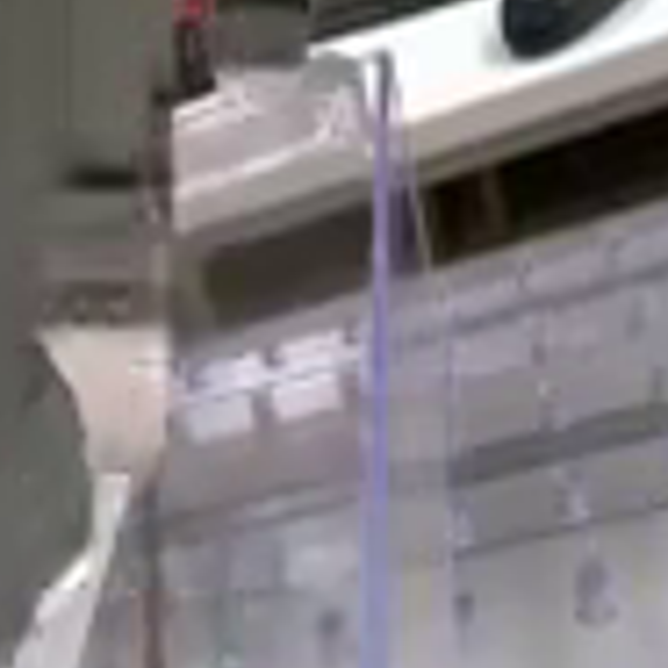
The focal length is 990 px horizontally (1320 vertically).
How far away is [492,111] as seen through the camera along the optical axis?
21.90 inches

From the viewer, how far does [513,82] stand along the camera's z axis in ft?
1.820

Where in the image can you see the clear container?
(384, 664)

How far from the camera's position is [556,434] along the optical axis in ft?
0.763

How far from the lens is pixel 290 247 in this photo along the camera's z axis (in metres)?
0.257

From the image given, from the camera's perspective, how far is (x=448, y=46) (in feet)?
2.061

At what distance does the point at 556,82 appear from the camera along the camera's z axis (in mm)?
549

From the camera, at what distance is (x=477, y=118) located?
0.558 meters

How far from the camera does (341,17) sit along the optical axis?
723mm
